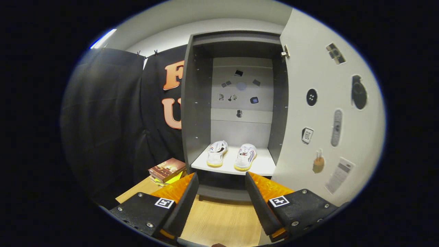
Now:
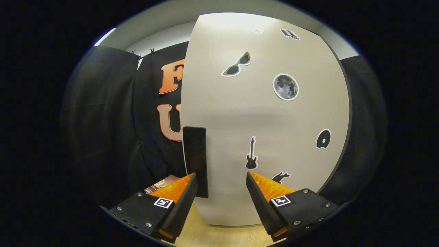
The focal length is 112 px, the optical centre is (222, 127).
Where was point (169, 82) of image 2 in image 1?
[172, 80]
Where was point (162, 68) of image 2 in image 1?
[166, 67]
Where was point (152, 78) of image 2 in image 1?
[157, 76]
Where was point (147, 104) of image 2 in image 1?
[153, 98]
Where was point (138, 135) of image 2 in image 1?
[143, 126]
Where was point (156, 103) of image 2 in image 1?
[161, 97]
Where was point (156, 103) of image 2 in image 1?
[161, 98]
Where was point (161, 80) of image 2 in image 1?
[165, 78]
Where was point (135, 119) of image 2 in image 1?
[142, 111]
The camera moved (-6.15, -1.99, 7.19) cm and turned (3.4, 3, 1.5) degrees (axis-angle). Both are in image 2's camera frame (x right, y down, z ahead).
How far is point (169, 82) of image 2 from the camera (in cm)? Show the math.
Same point in image 1: (172, 80)
Lens distortion: too large to triangulate
Depth by eye ≈ 72.5 cm
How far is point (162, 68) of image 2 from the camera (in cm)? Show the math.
Same point in image 1: (166, 67)
Lens distortion: too large to triangulate
Depth by eye ≈ 72.7 cm
